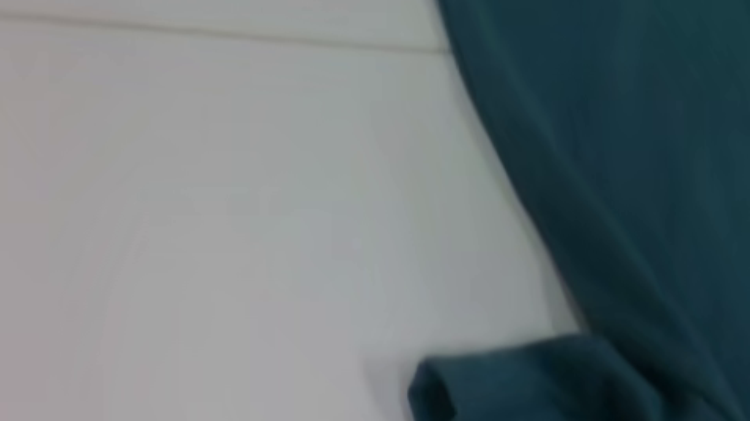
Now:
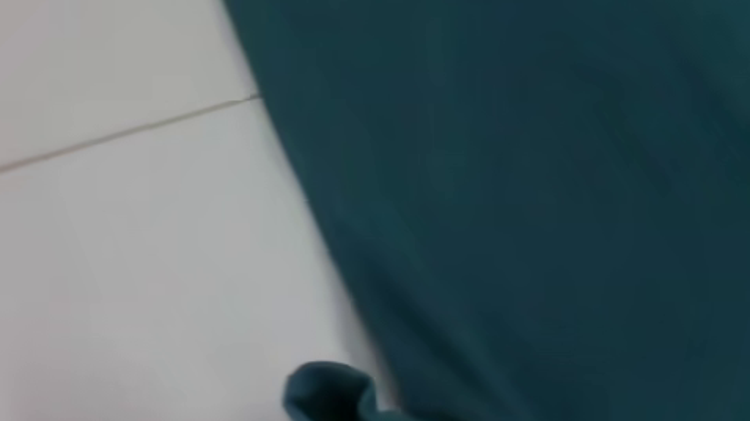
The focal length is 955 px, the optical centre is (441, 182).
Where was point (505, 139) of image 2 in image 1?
[678, 159]
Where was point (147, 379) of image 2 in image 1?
[291, 252]
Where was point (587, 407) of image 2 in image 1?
[745, 419]
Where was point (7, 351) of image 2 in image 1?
[156, 181]
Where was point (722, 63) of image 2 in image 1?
out of view
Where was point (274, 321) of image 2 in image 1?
[427, 242]
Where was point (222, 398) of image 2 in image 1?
[363, 294]
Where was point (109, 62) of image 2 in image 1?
out of view
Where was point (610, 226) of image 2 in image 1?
out of view
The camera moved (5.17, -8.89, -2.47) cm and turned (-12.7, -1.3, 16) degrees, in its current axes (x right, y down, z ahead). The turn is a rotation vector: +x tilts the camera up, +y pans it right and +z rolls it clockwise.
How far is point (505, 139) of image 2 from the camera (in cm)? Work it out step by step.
Match in image 1: (678, 159)
Lens distortion: small
With the camera's turn undone = (678, 159) rotated by (12.7, 1.3, -16) degrees = (664, -127)
Parallax in y = -127 - 139 = -266 px
Pixels from centre = -127 - 182 = -309 px
Depth = (focal length × move down - pixels from centre × move ahead) / parallax = (955 × (-8.89) - (-309) × (-2.47)) / (-266) = (-8489.95 - 763.23) / (-266) = -9253.18 / (-266) = 34.8 cm
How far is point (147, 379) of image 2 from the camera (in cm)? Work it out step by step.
Match in image 1: (291, 252)
Lens distortion: small
With the camera's turn undone = (291, 252) rotated by (12.7, 1.3, -16) degrees = (308, 78)
Parallax in y = 78 - 379 = -301 px
Pixels from centre = 78 - 182 = -104 px
Depth = (focal length × move down - pixels from centre × move ahead) / parallax = (955 × (-8.89) - (-104) × (-2.47)) / (-301) = (-8489.95 - 256.88) / (-301) = -8746.83 / (-301) = 29.1 cm
